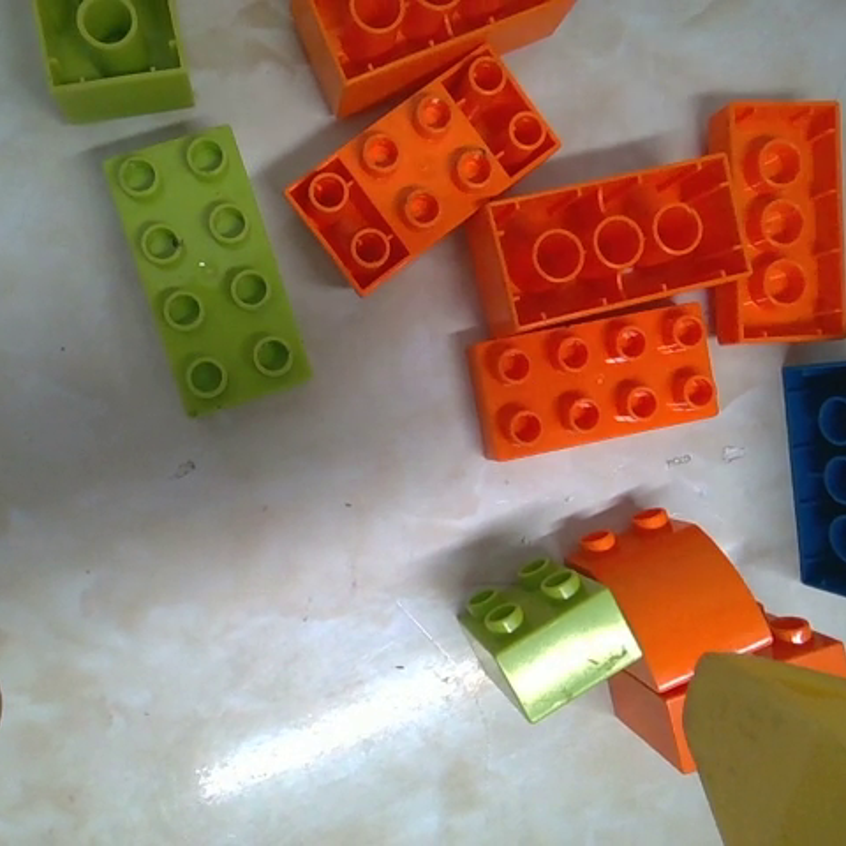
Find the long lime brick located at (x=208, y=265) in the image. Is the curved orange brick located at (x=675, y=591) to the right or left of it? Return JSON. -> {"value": "right"}
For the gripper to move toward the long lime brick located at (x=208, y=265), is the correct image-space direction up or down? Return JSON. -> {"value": "up"}
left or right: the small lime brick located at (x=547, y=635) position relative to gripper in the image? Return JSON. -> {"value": "right"}
